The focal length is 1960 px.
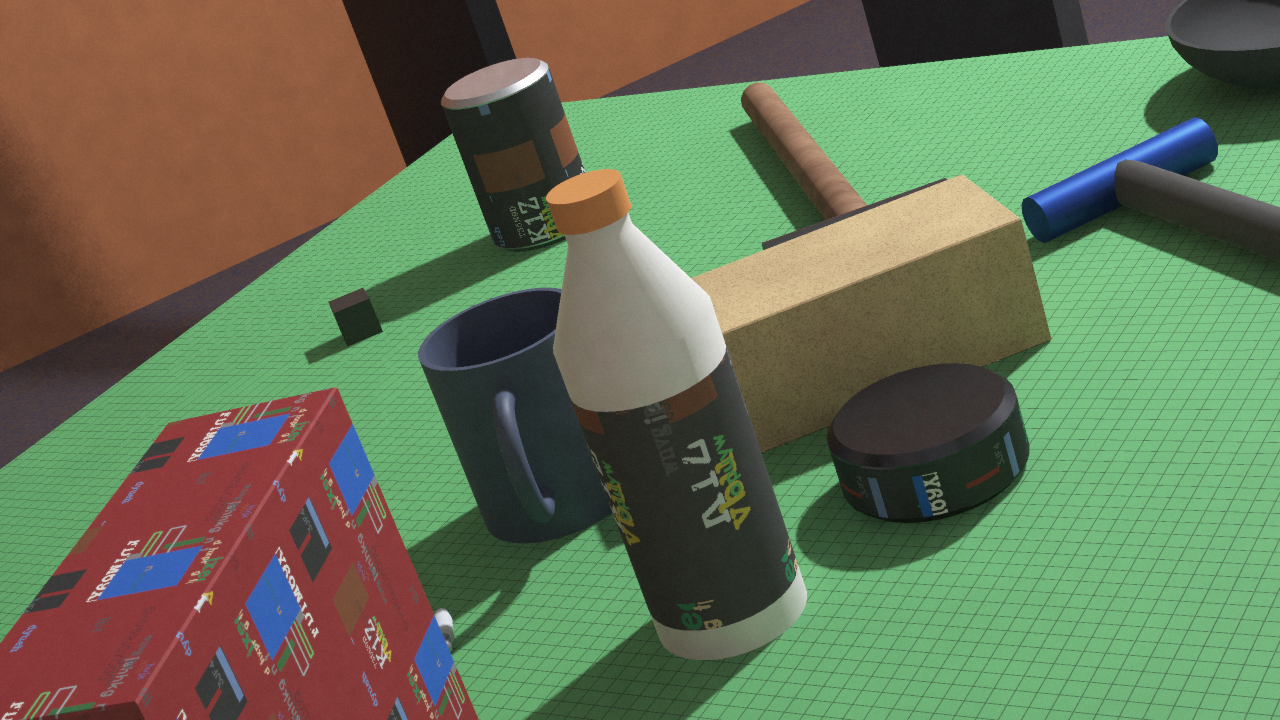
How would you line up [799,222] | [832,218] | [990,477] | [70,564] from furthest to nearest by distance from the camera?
[799,222] > [832,218] > [990,477] > [70,564]

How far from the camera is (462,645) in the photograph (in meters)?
0.871

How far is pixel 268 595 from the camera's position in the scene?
0.574 metres

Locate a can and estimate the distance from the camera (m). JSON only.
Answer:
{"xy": [513, 148], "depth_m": 1.255}

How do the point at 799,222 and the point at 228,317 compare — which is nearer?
the point at 799,222

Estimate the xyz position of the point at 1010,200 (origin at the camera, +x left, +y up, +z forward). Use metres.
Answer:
(-0.212, 0.091, 1.119)

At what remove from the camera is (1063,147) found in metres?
1.164

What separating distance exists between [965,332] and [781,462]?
0.109m

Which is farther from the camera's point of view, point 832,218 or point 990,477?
point 832,218

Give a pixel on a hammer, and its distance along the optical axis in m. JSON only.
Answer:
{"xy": [1158, 194], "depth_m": 1.014}

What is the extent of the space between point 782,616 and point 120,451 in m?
0.554

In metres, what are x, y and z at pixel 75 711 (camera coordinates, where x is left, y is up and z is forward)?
(0.145, -0.091, 0.504)

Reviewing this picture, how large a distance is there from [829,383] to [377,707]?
36.9cm

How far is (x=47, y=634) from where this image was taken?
0.549 metres

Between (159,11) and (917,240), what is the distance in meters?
3.052

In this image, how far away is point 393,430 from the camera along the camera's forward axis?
3.616 feet

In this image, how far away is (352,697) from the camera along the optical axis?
0.612 meters

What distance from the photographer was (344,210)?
4.000m

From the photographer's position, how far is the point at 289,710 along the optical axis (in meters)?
0.573
